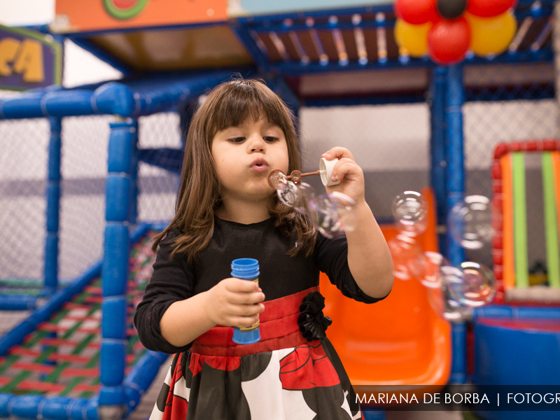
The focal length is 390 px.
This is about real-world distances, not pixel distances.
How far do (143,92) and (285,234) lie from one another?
183cm

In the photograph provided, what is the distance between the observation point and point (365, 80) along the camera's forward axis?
3669 mm

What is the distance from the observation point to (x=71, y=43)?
4.09 metres

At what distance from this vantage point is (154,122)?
13.2ft

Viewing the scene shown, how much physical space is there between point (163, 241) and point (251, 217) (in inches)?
8.2

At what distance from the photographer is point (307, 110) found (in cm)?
411

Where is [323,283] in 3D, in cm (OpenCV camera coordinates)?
(29, 48, 253)

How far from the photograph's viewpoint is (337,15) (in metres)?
2.45

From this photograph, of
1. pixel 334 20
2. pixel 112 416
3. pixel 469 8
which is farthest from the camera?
pixel 334 20

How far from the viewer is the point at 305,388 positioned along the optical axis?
0.82 meters

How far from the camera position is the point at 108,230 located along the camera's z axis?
1.76 metres

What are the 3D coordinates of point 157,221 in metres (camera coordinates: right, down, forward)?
(-1.13, 0.11, 3.60)

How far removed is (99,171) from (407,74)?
3.28 m

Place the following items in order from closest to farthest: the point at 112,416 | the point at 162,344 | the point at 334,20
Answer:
the point at 162,344
the point at 112,416
the point at 334,20

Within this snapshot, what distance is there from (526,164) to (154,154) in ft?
11.4

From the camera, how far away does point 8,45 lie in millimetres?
2812

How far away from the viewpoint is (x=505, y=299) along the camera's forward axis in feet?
7.09

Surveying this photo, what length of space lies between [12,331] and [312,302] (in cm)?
238

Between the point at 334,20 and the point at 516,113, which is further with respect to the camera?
the point at 516,113

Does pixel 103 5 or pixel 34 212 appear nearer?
pixel 103 5

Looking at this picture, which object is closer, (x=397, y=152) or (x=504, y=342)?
(x=504, y=342)

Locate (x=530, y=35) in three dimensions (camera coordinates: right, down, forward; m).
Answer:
(1.79, -1.25, 2.75)

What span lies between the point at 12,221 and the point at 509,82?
17.0 feet
